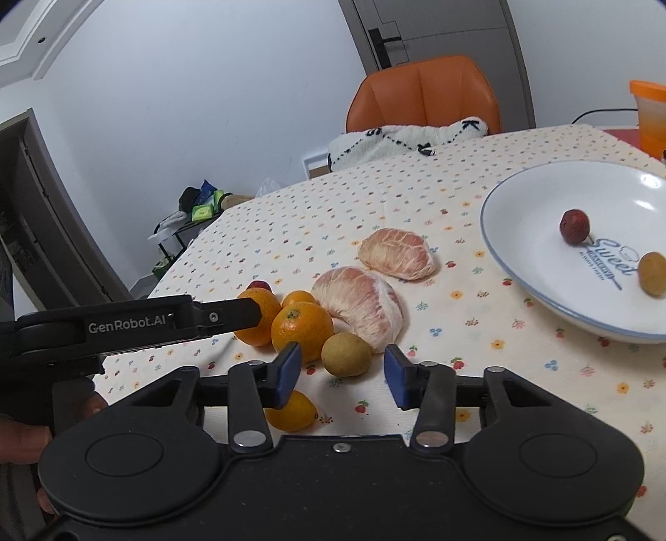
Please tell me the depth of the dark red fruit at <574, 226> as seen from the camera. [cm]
17.2 cm
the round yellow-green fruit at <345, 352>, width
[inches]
1.1 in
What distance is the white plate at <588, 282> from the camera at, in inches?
6.0 in
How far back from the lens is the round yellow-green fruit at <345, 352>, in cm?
16.6 cm
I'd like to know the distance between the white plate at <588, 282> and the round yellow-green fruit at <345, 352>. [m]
0.160 m
